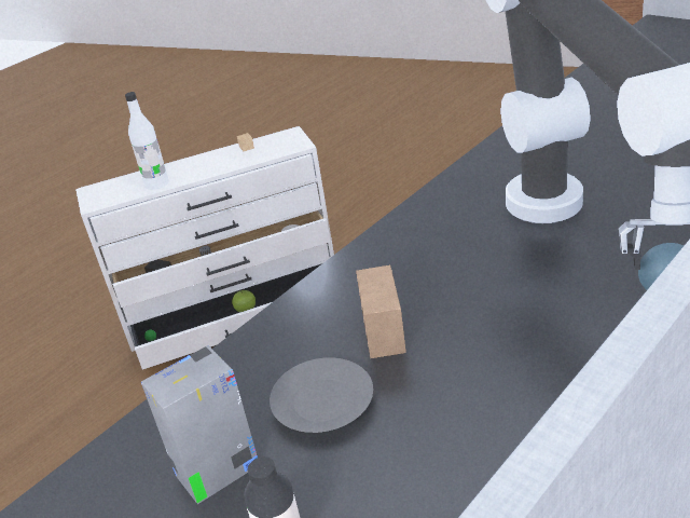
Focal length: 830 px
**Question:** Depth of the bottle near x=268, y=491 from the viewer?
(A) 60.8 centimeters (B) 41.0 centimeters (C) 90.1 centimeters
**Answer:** (C)

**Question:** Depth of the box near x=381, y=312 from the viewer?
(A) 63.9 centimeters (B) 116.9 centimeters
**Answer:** (B)

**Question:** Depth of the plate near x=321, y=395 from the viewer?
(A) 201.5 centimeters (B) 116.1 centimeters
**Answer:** (B)

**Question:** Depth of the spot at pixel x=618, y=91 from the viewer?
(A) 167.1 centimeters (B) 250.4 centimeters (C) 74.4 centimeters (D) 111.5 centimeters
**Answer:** (D)

